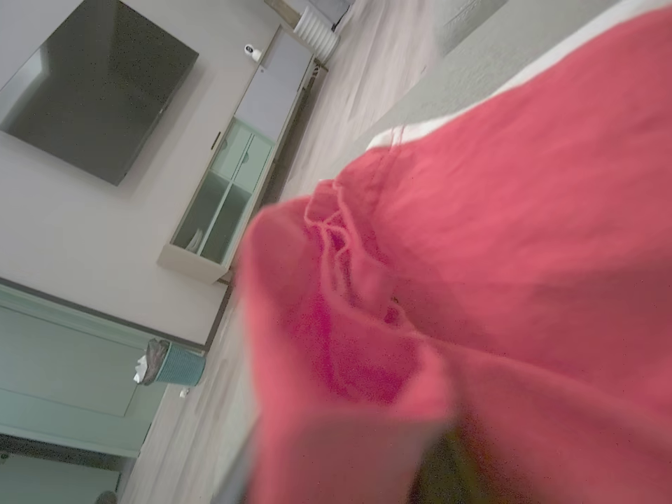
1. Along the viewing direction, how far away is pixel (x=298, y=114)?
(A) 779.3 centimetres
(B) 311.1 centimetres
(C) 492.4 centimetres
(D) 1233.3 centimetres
B
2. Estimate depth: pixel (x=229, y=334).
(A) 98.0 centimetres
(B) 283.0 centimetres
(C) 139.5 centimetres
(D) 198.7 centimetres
D
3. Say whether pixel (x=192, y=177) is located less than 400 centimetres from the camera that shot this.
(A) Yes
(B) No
A
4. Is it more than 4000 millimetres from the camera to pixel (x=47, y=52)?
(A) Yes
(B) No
B
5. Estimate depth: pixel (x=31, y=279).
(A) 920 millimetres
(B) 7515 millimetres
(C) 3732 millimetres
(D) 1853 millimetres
D
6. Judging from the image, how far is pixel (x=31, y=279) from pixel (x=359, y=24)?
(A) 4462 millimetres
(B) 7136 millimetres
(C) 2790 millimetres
C
